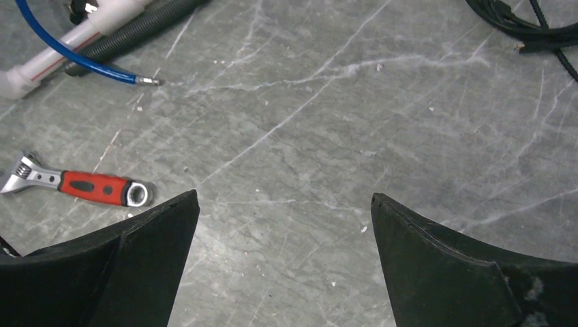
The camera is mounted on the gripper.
lateral gap to the black ribbed hose @ column 151, row 23:
left by 18.7 cm
